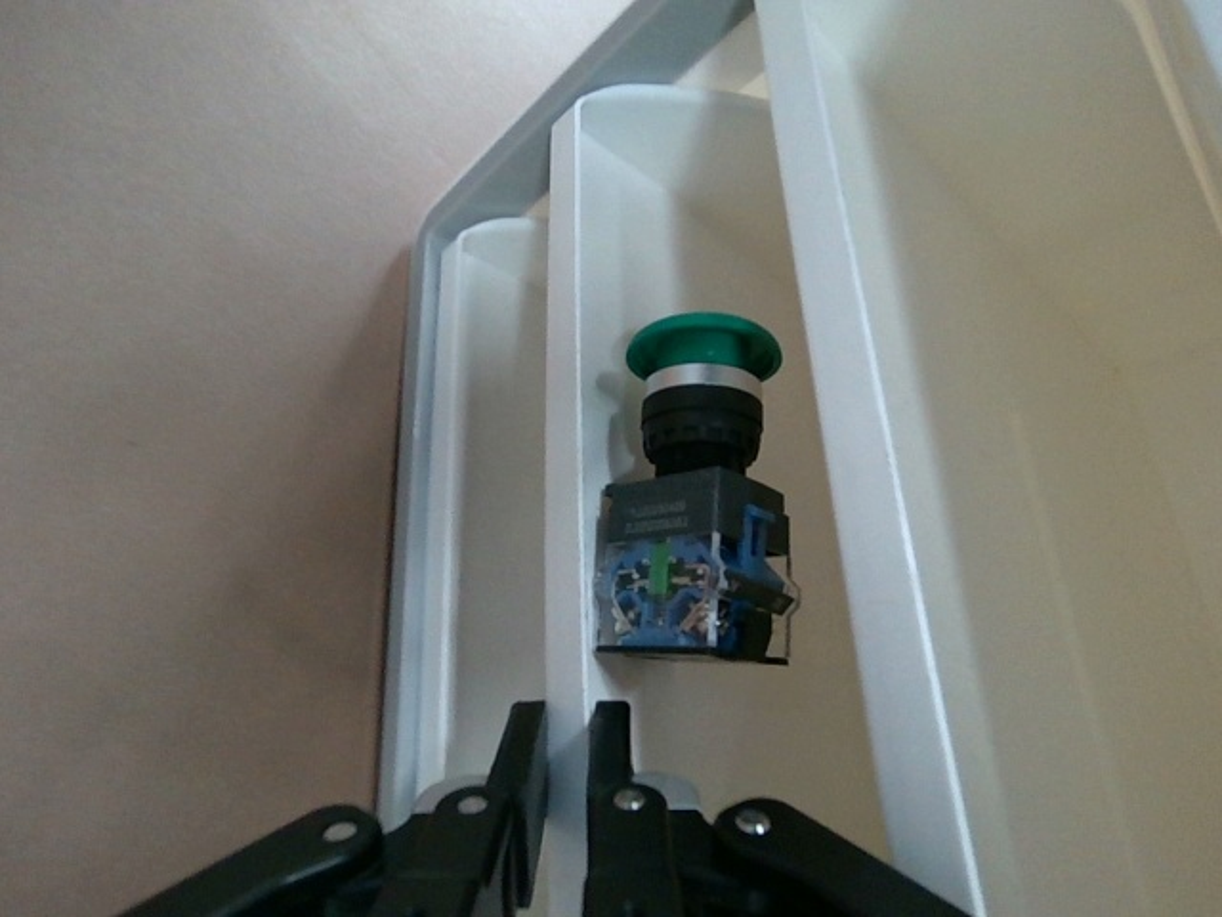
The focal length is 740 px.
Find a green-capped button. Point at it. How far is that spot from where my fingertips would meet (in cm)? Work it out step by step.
Where the fingertips would meet: at (570, 746), depth ≈ 16.4 cm
Green-capped button: at (718, 339), depth ≈ 16.3 cm
Forward = object depth - fingertip depth = 16.3 - 16.4 = -0.1 cm
Right of the fingertips ≈ 3.3 cm
Down from the fingertips ≈ -9.0 cm
Distance = √(forward² + right² + down²) = √((-0.1)² + 3.3² + (-9.0)²) = 9.6 cm
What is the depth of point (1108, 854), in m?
0.171
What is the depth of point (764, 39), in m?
0.166
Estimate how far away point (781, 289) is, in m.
0.251
